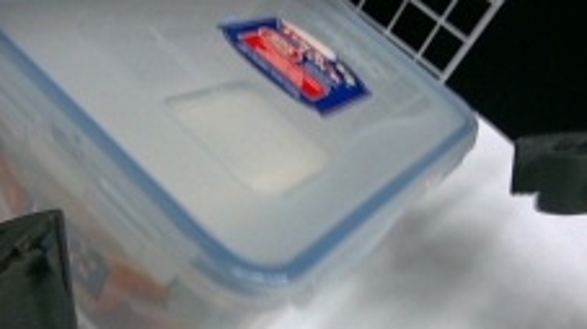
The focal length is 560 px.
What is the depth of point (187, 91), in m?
0.172
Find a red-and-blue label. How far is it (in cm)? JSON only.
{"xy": [277, 47], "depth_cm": 21.6}
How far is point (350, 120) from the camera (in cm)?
20.5
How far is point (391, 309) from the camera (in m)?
0.272
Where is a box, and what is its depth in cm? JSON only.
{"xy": [197, 110], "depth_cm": 16.9}
